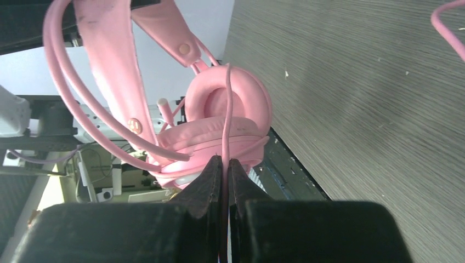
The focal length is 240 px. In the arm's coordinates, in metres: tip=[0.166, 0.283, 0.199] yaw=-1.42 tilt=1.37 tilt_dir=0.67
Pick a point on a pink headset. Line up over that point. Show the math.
Pink headset: at (171, 161)
Where the gripper would land: (412, 163)
Error right in the picture ≈ -0.035 m
Error up in the picture ≈ 0.002 m
Picture right, in the arm's axes = (cos(yaw), sin(yaw)) = (cos(-1.42), sin(-1.42)) = (0.150, -0.989)
Picture up, in the arm's axes = (-sin(yaw), cos(yaw)) = (0.989, 0.150)
Move = error right * picture right + error up * picture up = -0.035 * (0.150, -0.989) + 0.002 * (0.989, 0.150) = (-0.003, 0.035) m
Goal = tip + move = (0.166, 0.283) + (-0.003, 0.035) = (0.163, 0.318) m
Distance to move = sqrt((-0.003)^2 + 0.035^2) = 0.035 m
Already lined up (within 0.02 m)? 0.035 >= 0.02, so no
